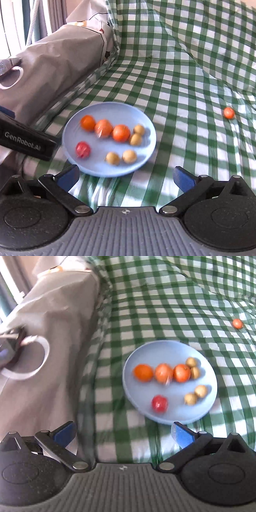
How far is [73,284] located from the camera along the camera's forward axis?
0.293 meters

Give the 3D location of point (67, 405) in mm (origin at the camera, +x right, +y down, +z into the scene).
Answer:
(-88, 30, 200)

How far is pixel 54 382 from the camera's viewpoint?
0.618ft

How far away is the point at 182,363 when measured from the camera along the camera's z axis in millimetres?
313

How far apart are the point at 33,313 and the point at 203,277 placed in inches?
24.84

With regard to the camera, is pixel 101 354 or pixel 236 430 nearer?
pixel 236 430

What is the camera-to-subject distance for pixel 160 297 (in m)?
0.468

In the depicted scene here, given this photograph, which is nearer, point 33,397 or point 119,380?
point 33,397

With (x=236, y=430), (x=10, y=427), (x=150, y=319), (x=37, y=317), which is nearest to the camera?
(x=10, y=427)

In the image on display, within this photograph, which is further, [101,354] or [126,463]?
[101,354]

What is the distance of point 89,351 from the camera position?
12.76 inches

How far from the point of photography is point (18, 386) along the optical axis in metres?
0.152

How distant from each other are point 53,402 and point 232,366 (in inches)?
15.84

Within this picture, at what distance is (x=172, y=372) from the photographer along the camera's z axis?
10.92 inches

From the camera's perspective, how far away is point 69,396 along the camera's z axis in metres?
0.218

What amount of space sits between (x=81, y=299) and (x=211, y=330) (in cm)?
38.6

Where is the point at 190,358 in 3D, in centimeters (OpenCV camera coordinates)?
(13.9, -5.7, 30.1)

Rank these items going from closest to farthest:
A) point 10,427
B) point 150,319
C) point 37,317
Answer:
point 10,427, point 37,317, point 150,319

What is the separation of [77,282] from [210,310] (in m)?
0.458

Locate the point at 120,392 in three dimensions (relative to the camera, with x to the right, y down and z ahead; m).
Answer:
(-0.015, 0.016, 0.291)

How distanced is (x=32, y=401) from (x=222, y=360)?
1.349ft

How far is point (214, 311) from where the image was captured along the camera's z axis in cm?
42.9

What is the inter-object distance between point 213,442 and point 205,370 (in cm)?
24.8
